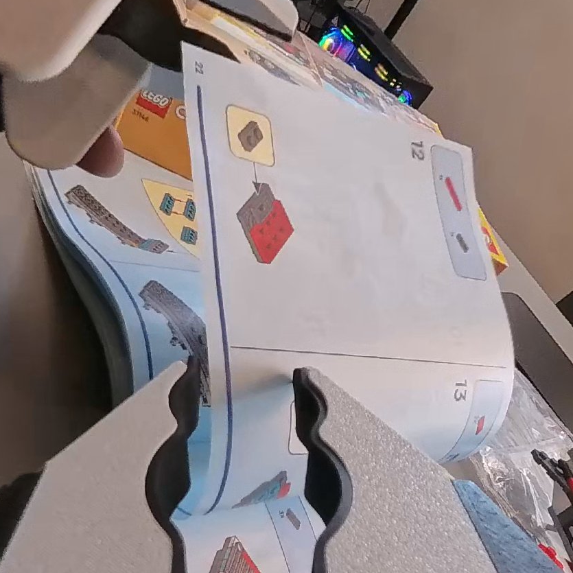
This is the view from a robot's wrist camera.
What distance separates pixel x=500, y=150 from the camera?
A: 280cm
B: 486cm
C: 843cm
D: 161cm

A

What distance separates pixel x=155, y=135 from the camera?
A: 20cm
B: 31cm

B

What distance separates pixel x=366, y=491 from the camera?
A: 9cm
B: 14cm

A

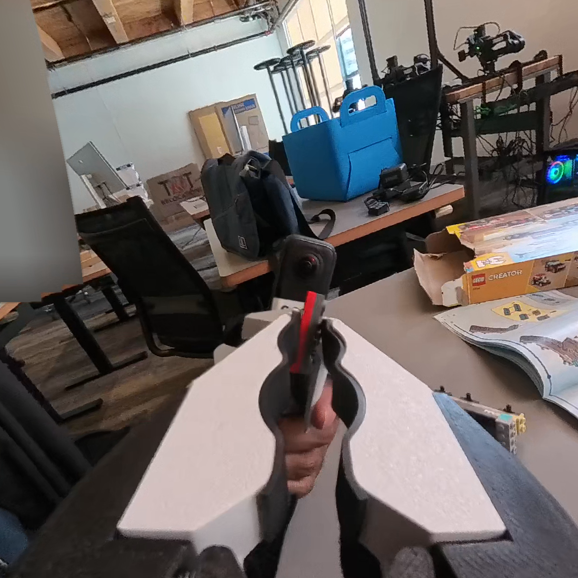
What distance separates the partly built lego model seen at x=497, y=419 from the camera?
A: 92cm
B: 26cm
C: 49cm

B

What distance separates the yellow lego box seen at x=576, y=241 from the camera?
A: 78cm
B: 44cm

B

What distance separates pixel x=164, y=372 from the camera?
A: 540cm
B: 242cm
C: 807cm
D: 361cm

B

